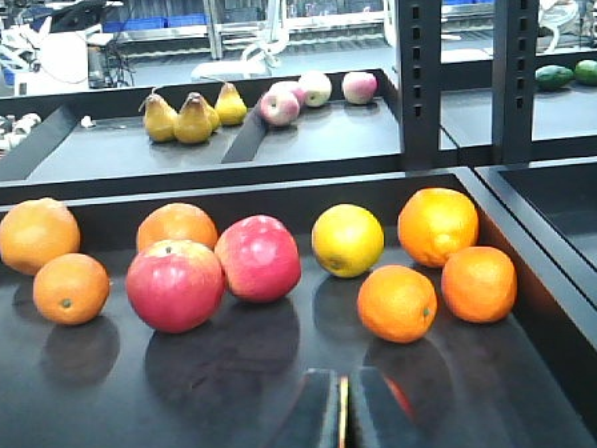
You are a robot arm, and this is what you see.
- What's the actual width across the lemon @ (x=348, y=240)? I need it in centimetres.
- 8.1 cm
